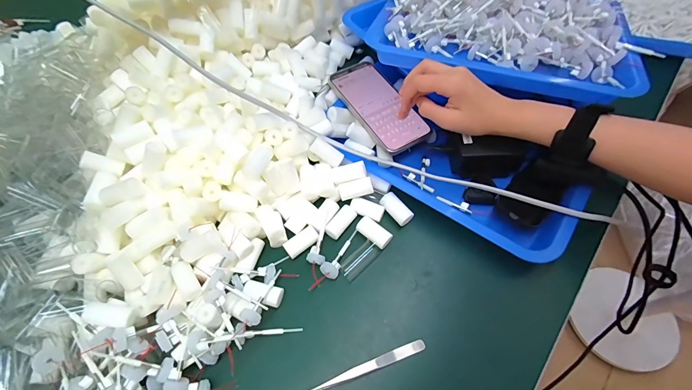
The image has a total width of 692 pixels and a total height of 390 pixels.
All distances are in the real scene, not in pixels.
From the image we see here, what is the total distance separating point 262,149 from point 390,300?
0.23m

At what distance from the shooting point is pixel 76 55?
451mm

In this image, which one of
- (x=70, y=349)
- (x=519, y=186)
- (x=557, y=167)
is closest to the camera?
(x=70, y=349)

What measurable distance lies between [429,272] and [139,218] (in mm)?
324

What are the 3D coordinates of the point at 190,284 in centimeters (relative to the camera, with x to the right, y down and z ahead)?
(-16.2, 9.3, 33.4)

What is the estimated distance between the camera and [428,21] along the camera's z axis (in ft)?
1.49

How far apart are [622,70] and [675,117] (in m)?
2.14

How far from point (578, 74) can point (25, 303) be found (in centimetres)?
68.9

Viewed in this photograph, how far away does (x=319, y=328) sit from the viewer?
33.9cm

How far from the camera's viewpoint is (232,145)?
37.3cm

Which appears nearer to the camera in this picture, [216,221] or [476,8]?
[216,221]

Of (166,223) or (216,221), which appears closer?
(166,223)

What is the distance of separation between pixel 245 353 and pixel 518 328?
0.28 meters

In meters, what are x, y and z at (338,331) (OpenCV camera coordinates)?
(-0.008, 0.143, 0.336)

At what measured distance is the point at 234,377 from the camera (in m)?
0.31

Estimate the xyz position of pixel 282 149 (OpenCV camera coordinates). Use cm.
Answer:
(-7.7, -5.4, 39.3)

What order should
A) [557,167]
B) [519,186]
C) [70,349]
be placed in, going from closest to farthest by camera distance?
[70,349]
[557,167]
[519,186]

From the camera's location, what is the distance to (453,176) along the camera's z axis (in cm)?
42.3

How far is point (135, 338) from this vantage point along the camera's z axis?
0.991ft

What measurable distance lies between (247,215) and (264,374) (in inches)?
6.59

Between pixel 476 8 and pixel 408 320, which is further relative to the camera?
pixel 476 8

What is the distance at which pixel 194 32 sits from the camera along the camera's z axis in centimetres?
45.5

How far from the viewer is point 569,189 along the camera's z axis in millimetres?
391
